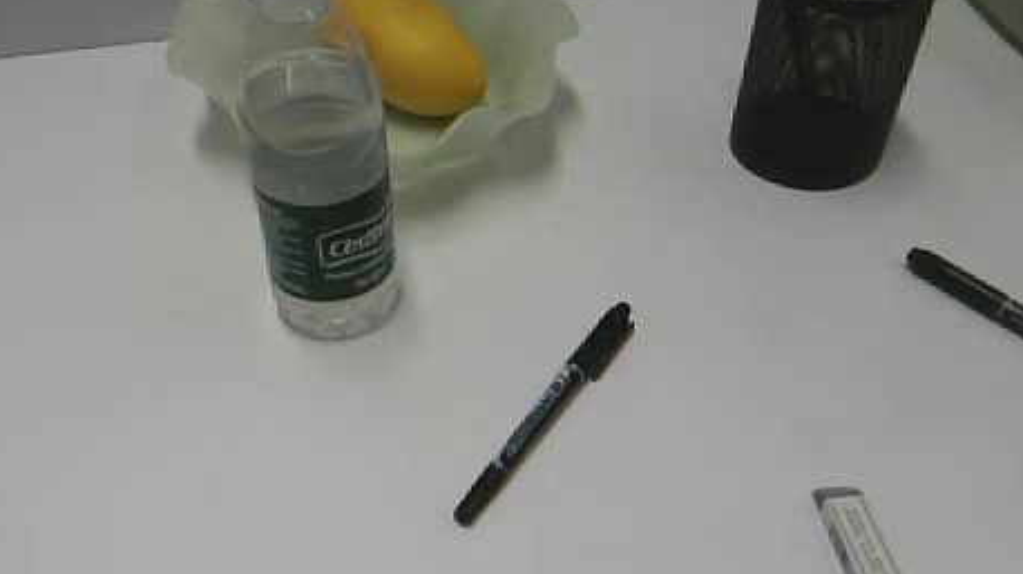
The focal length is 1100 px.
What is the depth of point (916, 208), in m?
0.557
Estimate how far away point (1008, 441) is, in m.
0.458
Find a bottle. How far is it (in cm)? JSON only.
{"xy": [311, 99], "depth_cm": 42.3}
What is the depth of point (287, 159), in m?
0.436
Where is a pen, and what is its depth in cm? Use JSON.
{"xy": [604, 342], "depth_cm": 48.9}
